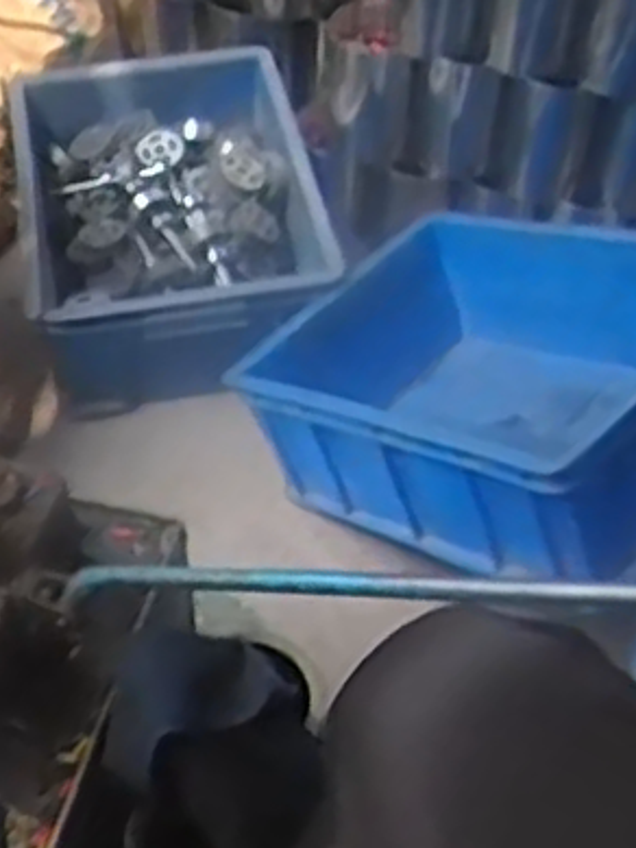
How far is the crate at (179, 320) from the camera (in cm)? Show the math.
Endpoints: (172, 56), (172, 399)
Actual size: about 36.3 cm
Apparent size = 399 - 56 = 343 px
Focal length: about 1250 px
Depth = focal length * actual size / apparent size = 1250 * 36.3 / 343 = 132.3 cm
